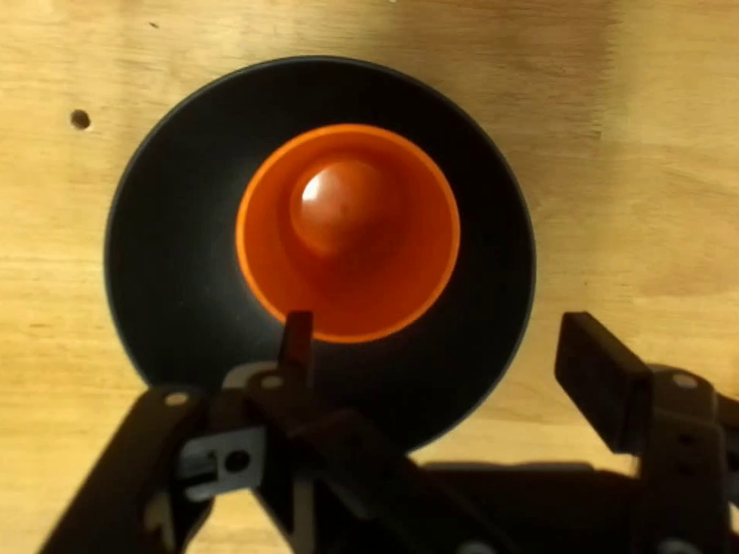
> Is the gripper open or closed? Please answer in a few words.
The gripper is open.
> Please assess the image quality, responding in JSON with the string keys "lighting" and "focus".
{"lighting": "warm and adequate, with a bright highlight inside the orange cup", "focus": "somewhat soft overall, with the gripper in the foreground blurred"}
> What distance is the bowl @ (180, 231) from the camera at? Roughly is fine. Reply in plain English.
Looks like 10 inches.
> distance from camera to the point at (355, 466)? Roughly is fine. Reply in plain English.
About 3 inches from the camera.
> What distance separates the point at (11, 71) from the camera? Roughly is fine. Reply in plain English.
It's about 10 inches away.
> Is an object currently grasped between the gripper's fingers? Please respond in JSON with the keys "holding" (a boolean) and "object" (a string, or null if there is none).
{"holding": false, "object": null}
> Report the depth value at the point at (689, 457). Roughly is fine. Reply in plain English.
4 inches, roughly.
